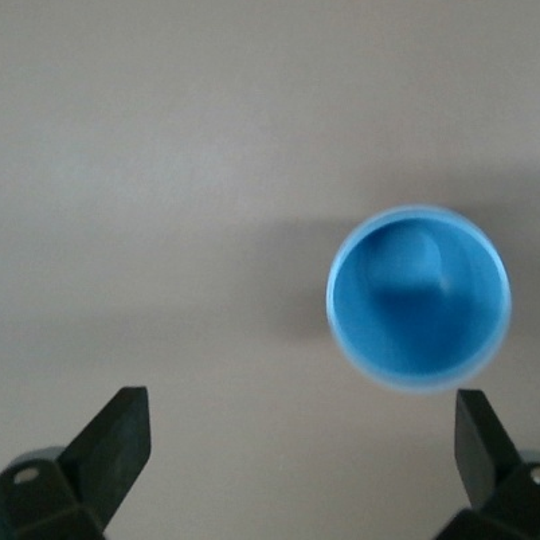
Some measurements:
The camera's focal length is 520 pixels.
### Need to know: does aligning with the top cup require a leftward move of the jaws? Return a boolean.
False

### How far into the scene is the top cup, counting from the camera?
328 millimeters.

